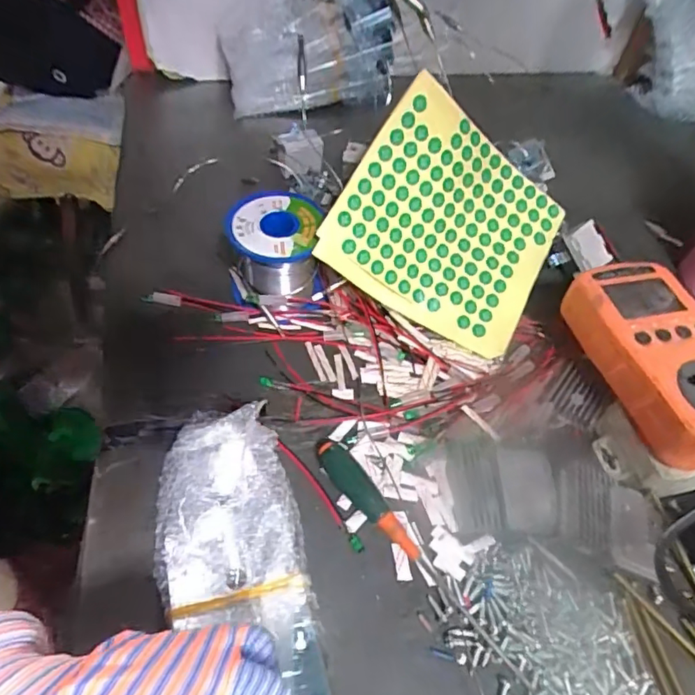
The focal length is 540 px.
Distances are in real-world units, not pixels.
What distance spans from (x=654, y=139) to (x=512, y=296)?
1.327 feet

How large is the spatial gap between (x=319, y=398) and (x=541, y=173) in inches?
11.84

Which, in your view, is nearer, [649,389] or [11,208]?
[649,389]

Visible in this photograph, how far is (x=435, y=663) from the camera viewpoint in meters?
0.260

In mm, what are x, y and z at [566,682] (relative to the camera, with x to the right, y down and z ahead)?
(103, 158, 256)

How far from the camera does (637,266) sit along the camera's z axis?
356mm

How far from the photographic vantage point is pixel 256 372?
367mm

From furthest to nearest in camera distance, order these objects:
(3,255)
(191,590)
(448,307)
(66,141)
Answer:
(3,255)
(66,141)
(448,307)
(191,590)

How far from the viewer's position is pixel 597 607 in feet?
0.910

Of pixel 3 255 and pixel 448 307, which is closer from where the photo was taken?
pixel 448 307

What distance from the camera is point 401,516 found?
11.77 inches

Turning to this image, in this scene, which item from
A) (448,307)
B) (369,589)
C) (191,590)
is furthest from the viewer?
(448,307)

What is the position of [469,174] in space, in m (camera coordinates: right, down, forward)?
(0.084, -0.119, 0.374)

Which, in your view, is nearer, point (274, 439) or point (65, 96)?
point (274, 439)

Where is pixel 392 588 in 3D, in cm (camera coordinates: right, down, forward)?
(2.3, 12.4, 27.9)

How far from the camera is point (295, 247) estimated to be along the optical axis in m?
0.343

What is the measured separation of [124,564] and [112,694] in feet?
0.402

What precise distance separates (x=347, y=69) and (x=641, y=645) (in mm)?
531

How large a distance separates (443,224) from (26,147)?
876 mm

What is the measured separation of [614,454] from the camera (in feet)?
1.087

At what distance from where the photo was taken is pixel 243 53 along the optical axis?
1.808 feet

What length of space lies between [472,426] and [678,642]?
0.481 ft

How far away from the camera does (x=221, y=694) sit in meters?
0.174
